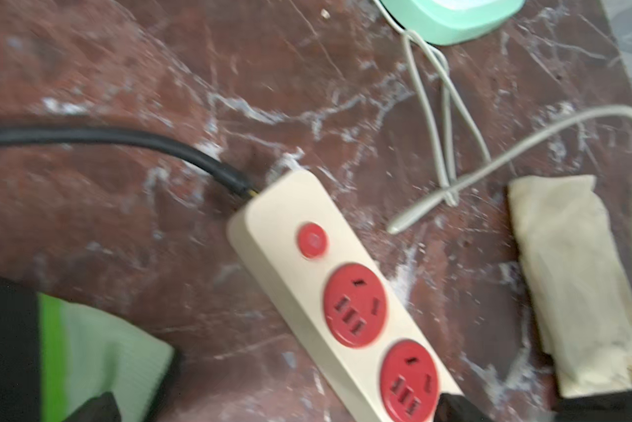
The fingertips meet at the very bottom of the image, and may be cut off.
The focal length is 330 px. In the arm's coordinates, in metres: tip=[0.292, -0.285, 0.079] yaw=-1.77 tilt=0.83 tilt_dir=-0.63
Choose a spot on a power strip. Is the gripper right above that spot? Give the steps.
Power strip: at (292, 236)
Going straight down, the gripper lands at: (216, 379)
Error right in the image ≈ 0.026 m
Error up in the image ≈ 0.059 m
Image right, in the arm's axes = (cos(yaw), sin(yaw)) = (cos(-1.77), sin(-1.77)) = (-0.198, -0.980)
Image up, in the arm's axes = (-sin(yaw), cos(yaw)) = (0.980, -0.198)
Move = error right * image right + error up * image up = 0.026 * (-0.198, -0.980) + 0.059 * (0.980, -0.198) = (0.053, -0.037) m
Target = tip + move = (0.292, -0.285) + (0.053, -0.037) = (0.345, -0.322) m
Length of the move = sqrt(0.053^2 + (-0.037)^2) = 0.065 m
Lined up (within 0.02 m)? 0.065 >= 0.02, so no
